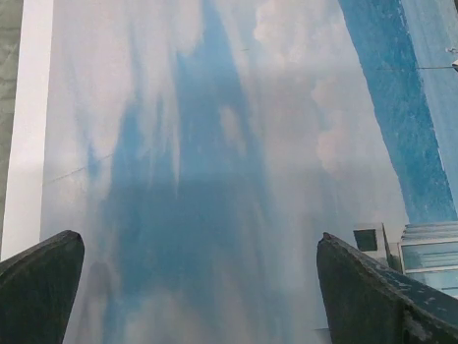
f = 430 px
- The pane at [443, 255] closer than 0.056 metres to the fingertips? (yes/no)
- No
